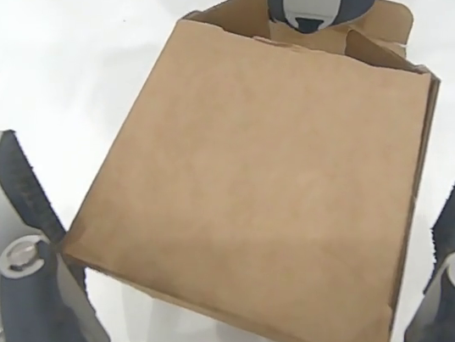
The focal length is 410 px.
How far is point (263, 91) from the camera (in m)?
0.113
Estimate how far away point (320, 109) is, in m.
0.109
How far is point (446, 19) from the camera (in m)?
0.228
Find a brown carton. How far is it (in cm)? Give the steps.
Pixel: (262, 199)
Edge pixels: (132, 109), (408, 231)
Size in the image = √((408 − 132)² + (231 − 109)²) = 302 px
Real size ≈ 7.9 cm
Depth = focal length × real size ÷ size in the image = 410 × 7.9 ÷ 302 = 10.7 cm
